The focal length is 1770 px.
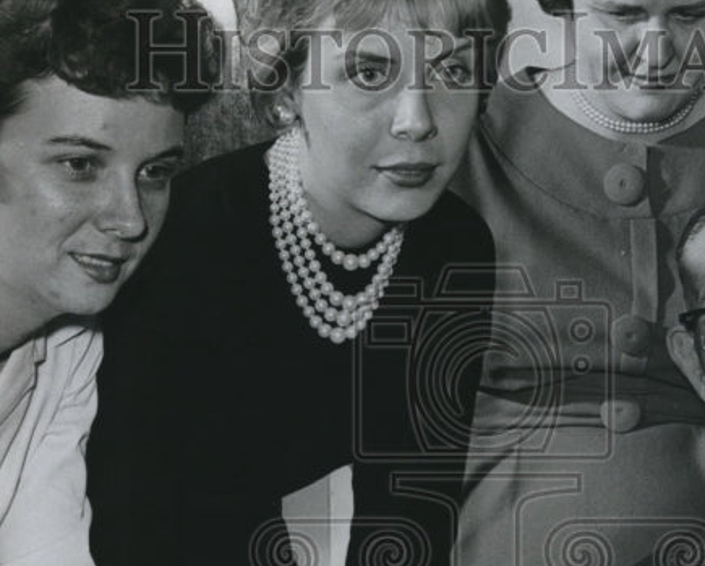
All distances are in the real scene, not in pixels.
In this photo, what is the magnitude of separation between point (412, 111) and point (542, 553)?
62cm

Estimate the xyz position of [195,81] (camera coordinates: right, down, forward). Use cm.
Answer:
(-21, -27, 241)

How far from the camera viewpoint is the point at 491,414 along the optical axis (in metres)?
2.40

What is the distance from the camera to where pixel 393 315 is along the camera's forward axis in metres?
2.40

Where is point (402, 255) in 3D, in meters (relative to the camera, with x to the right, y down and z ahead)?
(0.07, -0.04, 2.40)

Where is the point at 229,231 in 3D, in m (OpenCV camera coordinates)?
(-0.16, -0.07, 2.40)

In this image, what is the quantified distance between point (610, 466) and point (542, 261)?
11.5 inches

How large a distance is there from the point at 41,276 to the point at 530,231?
0.66 meters

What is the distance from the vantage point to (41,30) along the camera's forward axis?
7.84 ft

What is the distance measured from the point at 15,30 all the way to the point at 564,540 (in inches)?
39.3

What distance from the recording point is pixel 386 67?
7.84 ft

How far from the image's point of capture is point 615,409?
2.38 metres

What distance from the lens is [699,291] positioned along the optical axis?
2357mm

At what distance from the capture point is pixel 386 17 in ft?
7.83

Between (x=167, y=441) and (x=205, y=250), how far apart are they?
0.26 metres

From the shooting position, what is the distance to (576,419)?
239cm

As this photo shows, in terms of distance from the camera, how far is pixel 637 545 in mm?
2365

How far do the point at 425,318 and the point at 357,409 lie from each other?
0.15 metres
